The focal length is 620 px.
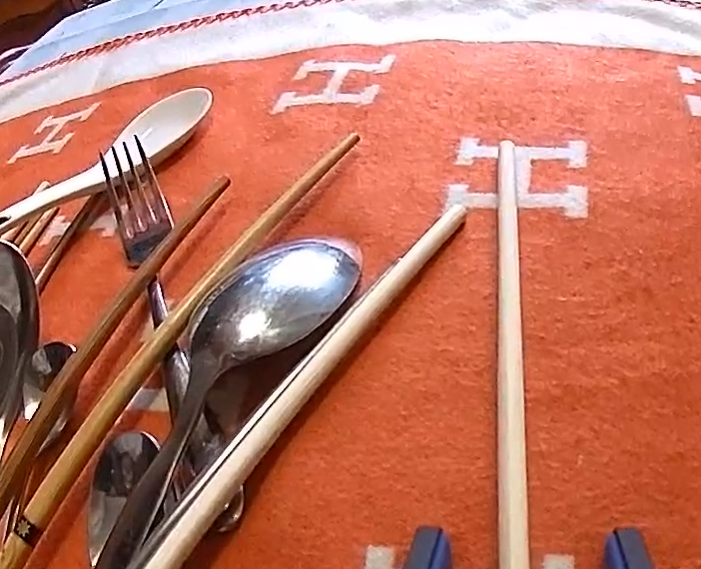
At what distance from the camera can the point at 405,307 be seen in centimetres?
17.0

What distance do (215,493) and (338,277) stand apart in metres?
0.070

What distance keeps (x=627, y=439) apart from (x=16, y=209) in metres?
0.225

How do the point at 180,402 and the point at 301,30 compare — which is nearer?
the point at 180,402

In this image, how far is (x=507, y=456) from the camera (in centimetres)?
12.8

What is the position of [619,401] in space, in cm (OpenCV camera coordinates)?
(6.4, 2.8, 13.5)

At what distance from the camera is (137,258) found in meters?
0.214

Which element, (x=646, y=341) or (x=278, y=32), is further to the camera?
(x=278, y=32)

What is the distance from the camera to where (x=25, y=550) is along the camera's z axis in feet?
0.443

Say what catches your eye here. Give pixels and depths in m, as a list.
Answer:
- fork [136,201]: 0.235 m

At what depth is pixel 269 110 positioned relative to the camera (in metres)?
0.264

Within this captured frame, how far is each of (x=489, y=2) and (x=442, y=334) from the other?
0.756 feet

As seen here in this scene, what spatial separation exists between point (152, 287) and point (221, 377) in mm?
51

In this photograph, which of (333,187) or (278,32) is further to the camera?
(278,32)

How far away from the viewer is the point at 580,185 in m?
0.190

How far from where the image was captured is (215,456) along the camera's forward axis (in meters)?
0.147

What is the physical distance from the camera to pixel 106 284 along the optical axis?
0.211 metres

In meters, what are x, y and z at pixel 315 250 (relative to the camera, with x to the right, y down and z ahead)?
(-0.011, -0.010, 0.184)
